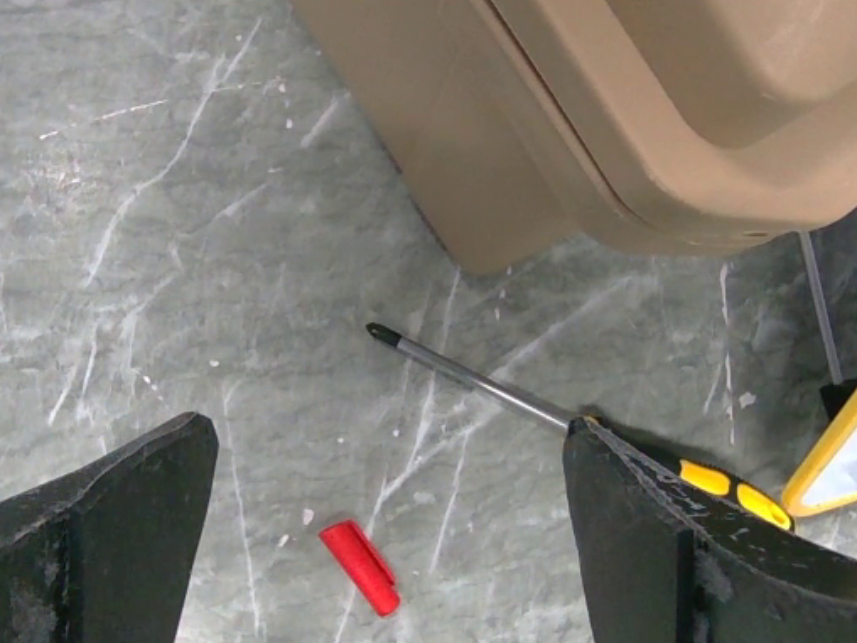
Prompt: If the column index for the screwdriver at (549, 419) were accidentally copied from the small red cap at (358, 567), would it be too small or too large, with columns numbered left to right?
Response: too small

Prompt: Suppose the screwdriver at (549, 419) and the small red cap at (358, 567) swapped positions. From the camera's view, which side of the small red cap at (358, 567) would the screwdriver at (549, 419) sit on, left or right?
Response: left

